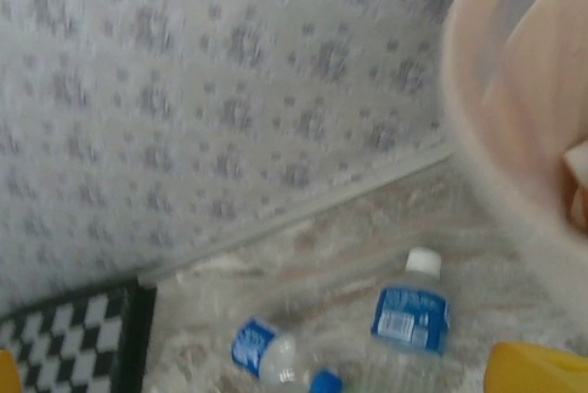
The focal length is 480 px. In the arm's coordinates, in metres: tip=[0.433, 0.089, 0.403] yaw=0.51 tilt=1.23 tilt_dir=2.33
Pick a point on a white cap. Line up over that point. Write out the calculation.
White cap: pixel (587, 162)
Going straight down, the gripper lands: below the image
Error right in the image ≈ 0.106 m
Error up in the image ≈ 0.184 m
Image right, in the arm's axes = (cos(yaw), sin(yaw)) = (cos(0.51), sin(0.51)) = (0.873, 0.488)
Image up, in the arm's axes = (-sin(yaw), cos(yaw)) = (-0.488, 0.873)
Move = error right * image right + error up * image up = 0.106 * (0.873, 0.488) + 0.184 * (-0.488, 0.873) = (0.003, 0.212) m
Goal = tip + move = (0.433, 0.089) + (0.003, 0.212) = (0.436, 0.301) m
Length of the move = sqrt(0.003^2 + 0.212^2) = 0.212 m
Lined up before moving (within 0.02 m)? 0.212 >= 0.02, so no
